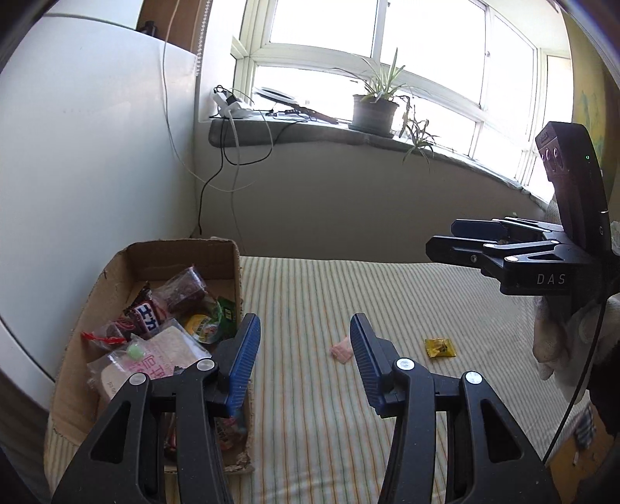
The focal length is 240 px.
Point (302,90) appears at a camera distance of 44in.
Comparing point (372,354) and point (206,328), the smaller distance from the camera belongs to point (372,354).
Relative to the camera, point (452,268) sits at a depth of 16in.
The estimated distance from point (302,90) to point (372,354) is 56in.
